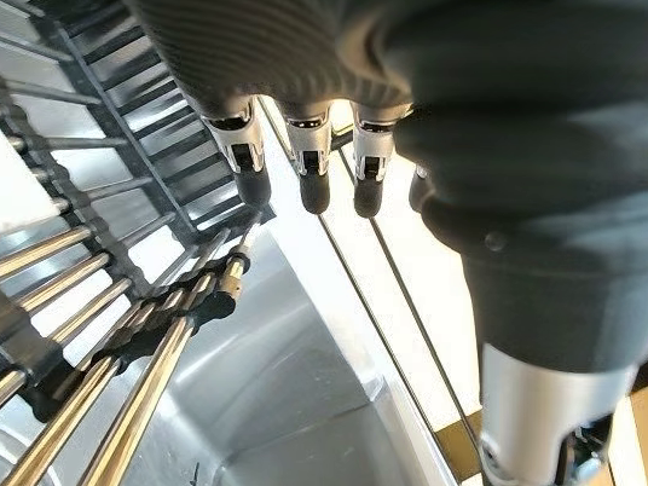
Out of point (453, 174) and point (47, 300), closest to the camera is point (453, 174).
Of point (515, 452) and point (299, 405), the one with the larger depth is point (299, 405).
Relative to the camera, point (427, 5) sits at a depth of 2 in.
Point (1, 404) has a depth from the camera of 5 in.
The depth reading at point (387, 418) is 18 in.
